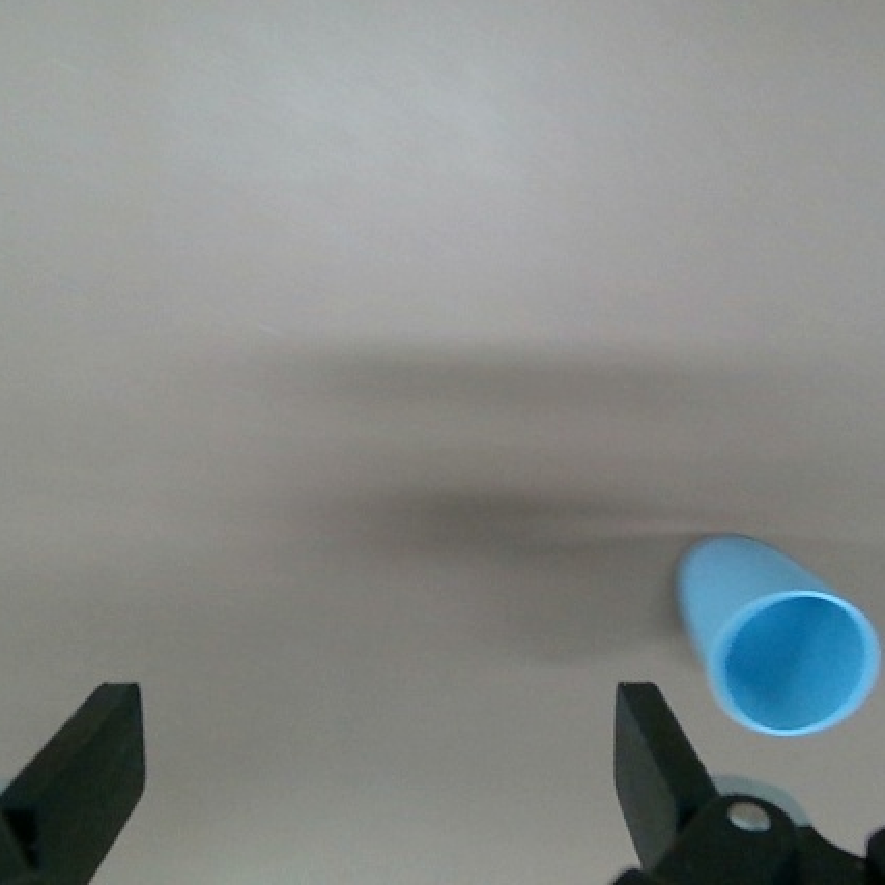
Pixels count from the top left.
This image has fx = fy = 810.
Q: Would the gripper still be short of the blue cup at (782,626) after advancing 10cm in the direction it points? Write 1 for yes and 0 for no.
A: 1
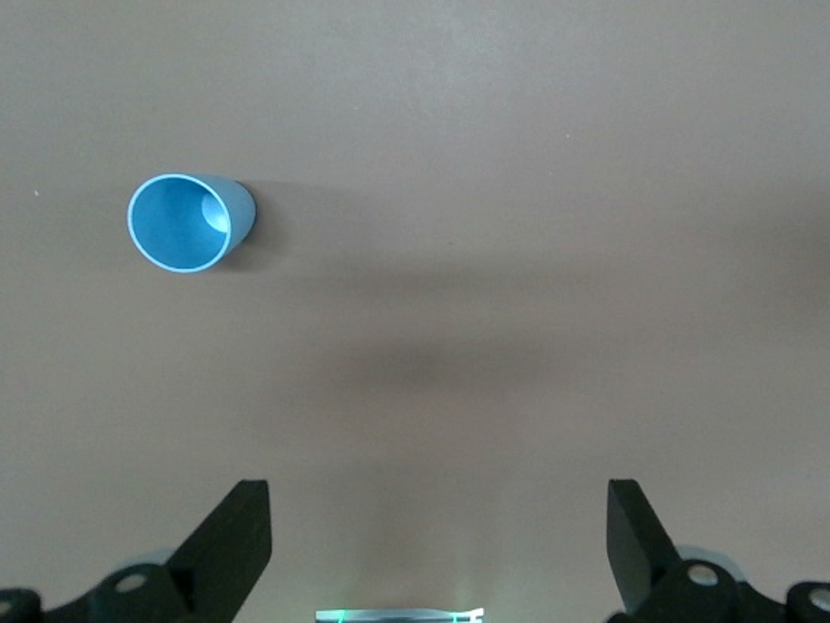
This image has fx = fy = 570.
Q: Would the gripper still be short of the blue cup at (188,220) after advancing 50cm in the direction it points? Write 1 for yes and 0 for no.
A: 0
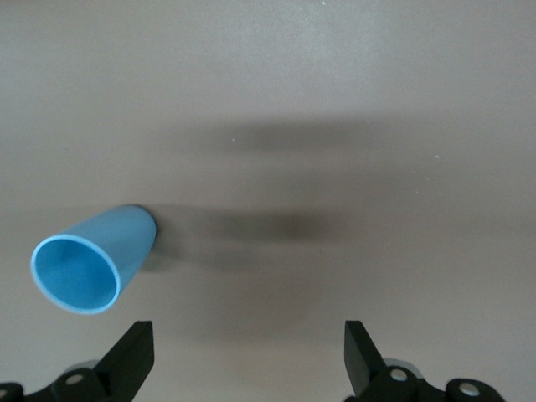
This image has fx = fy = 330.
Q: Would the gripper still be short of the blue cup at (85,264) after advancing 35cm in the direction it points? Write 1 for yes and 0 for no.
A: 0
